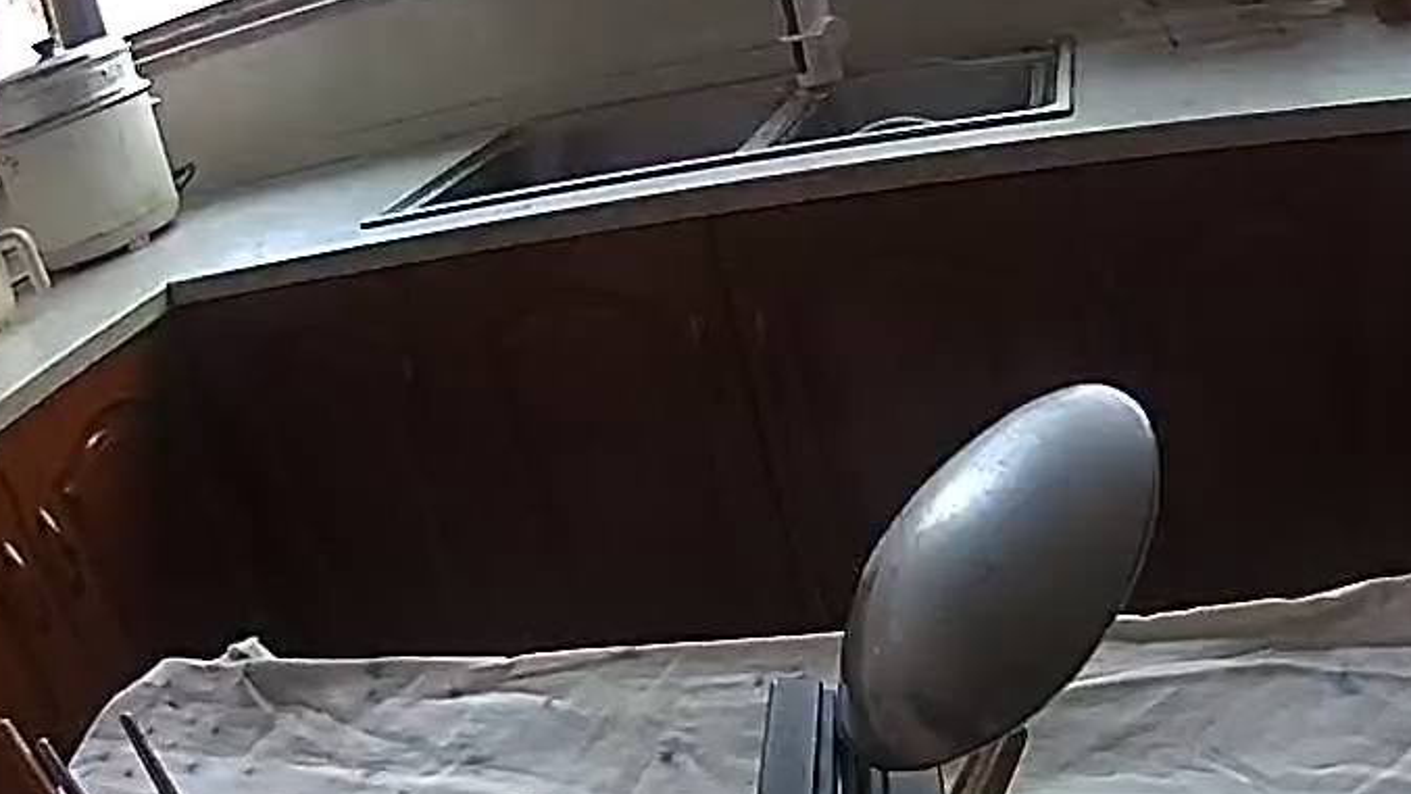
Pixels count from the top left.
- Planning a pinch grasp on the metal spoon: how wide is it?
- about 20 mm
